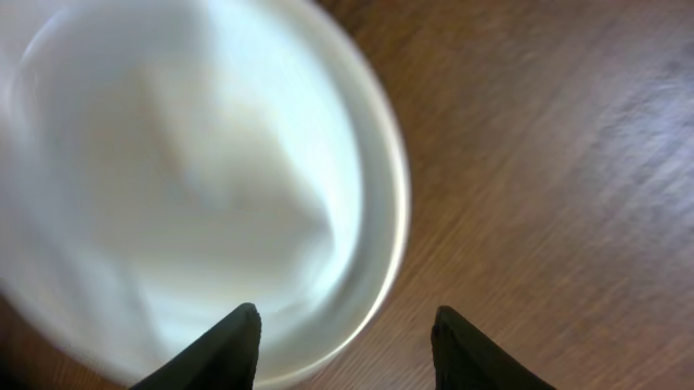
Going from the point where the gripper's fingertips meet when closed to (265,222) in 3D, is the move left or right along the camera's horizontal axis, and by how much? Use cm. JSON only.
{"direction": "left", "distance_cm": 3.7}

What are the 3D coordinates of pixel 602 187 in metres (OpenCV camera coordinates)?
(0.102, -0.002, 0.138)

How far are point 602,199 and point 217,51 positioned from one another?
16.6cm

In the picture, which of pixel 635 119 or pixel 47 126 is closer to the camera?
pixel 635 119

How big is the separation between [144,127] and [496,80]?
152mm

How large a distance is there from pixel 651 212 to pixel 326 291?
0.139 meters

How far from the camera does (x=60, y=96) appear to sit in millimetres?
156

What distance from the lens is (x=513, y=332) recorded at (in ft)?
0.531

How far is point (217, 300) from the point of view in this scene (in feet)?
0.601

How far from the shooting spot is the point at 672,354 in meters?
0.151

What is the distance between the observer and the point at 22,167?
16.1 centimetres

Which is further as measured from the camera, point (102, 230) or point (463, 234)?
point (102, 230)

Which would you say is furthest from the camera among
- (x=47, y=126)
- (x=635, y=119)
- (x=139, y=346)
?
(x=139, y=346)

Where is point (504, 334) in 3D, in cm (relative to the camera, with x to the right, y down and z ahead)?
(7.5, 6.6, 16.3)

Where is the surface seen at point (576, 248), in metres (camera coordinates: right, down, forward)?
(0.097, 0.023, 0.146)

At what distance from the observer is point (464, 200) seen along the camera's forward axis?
0.148 meters

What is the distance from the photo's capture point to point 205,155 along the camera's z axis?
15.9 centimetres

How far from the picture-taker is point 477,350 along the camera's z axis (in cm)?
6.8

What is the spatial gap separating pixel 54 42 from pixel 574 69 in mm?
205

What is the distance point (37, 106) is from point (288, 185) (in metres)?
0.116

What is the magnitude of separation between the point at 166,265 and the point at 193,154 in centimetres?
6.4

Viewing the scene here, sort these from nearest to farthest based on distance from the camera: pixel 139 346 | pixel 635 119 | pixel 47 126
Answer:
pixel 635 119, pixel 47 126, pixel 139 346

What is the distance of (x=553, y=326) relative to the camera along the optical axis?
6.21 inches

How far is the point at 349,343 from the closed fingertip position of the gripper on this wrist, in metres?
0.095

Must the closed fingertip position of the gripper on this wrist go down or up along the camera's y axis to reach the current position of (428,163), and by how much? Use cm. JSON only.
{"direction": "up", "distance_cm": 4.8}

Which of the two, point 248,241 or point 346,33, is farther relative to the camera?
point 248,241

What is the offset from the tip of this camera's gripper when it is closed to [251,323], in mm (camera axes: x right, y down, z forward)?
(-24, -2, -5)
